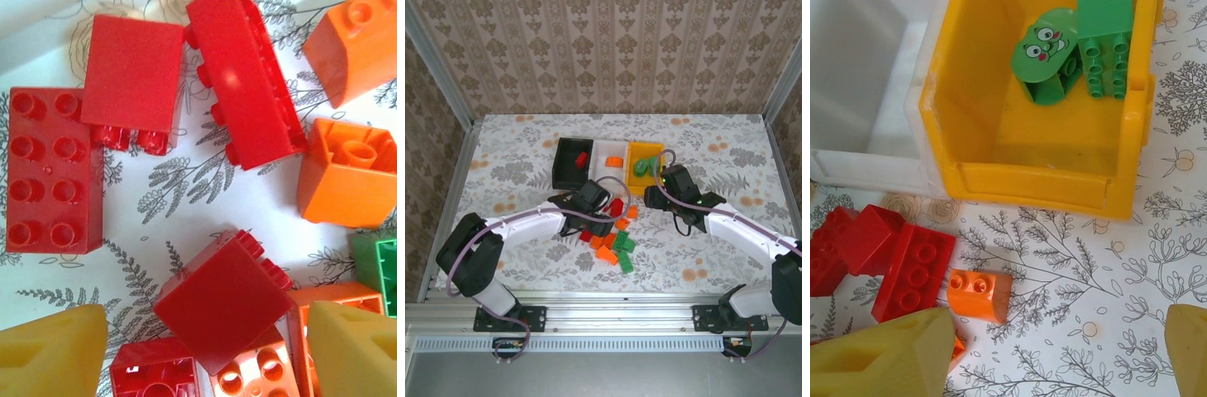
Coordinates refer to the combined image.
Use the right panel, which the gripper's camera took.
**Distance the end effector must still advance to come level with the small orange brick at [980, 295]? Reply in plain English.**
The small orange brick at [980, 295] is 8.1 cm ahead.

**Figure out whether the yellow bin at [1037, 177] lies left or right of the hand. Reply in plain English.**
It's left for the yellow bin at [1037, 177].

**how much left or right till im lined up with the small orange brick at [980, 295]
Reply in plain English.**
For the small orange brick at [980, 295]: 4.5 cm to the left.

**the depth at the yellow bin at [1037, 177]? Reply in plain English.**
I'd say 18.9 cm.

